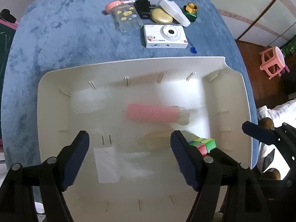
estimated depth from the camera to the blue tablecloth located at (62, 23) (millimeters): 285
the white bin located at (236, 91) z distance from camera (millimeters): 173
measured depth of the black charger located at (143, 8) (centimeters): 26.4
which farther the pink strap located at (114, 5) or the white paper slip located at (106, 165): pink strap
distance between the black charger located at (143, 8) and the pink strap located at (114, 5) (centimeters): 6.7
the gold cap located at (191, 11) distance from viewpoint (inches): 10.0
